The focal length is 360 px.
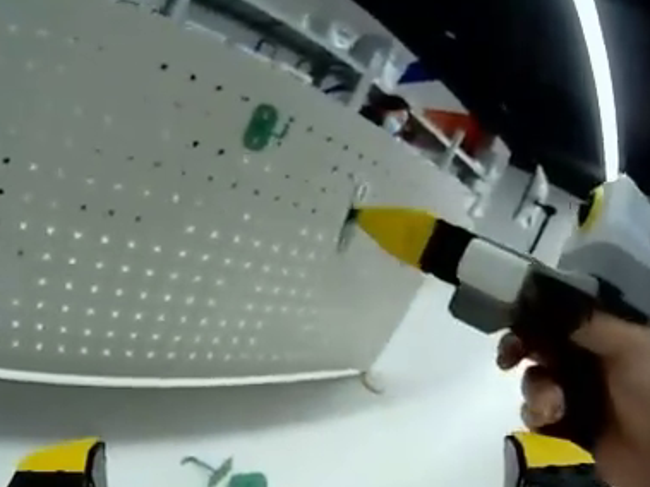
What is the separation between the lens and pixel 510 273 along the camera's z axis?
143 millimetres

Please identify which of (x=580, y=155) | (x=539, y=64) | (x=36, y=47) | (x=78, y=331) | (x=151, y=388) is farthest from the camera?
(x=580, y=155)

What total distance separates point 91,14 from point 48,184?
138 millimetres

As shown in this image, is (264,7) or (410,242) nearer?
(410,242)

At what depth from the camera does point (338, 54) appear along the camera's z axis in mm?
2529

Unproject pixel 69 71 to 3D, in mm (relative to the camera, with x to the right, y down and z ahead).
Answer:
(-185, -133, 199)

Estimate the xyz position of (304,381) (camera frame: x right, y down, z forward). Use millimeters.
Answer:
(-31, 214, 540)

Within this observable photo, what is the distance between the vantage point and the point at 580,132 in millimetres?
3489

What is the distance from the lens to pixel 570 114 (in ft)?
10.76

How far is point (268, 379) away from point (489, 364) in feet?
2.71

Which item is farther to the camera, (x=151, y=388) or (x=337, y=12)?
(x=337, y=12)

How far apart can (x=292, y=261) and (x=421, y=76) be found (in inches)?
157.35

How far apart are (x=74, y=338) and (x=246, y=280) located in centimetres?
19.8

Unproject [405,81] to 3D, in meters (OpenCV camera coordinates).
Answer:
(0.887, -1.763, 3.625)

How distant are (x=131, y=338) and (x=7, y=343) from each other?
139mm

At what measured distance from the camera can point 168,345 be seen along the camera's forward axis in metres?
0.37

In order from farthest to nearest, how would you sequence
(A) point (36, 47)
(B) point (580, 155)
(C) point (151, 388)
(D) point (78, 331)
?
(B) point (580, 155), (C) point (151, 388), (D) point (78, 331), (A) point (36, 47)

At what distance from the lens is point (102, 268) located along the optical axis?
0.29m

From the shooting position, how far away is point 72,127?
22.0 centimetres

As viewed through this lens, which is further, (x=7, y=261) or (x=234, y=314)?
(x=234, y=314)

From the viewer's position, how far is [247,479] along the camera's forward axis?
1.013 feet

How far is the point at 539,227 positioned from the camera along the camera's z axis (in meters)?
2.17

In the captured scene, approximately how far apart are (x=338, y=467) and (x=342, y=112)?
1.363 ft
